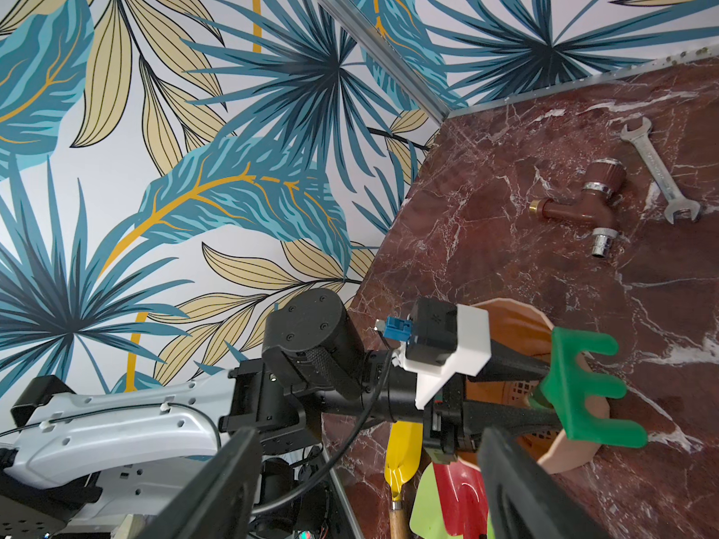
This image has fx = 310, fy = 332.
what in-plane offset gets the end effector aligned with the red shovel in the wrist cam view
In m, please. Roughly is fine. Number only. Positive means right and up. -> 0.11, -0.29
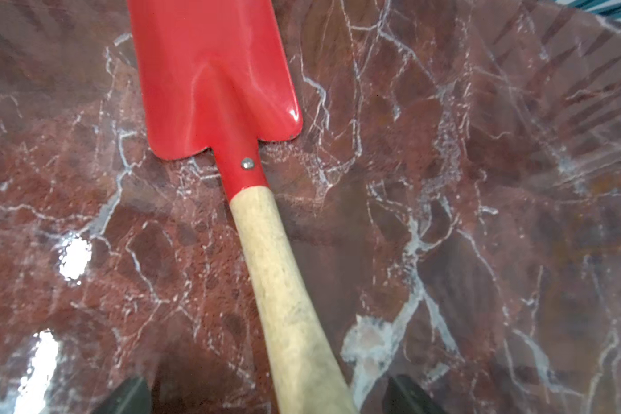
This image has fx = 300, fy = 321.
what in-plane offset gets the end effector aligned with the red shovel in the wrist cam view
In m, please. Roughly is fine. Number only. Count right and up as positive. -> -0.02, 0.08
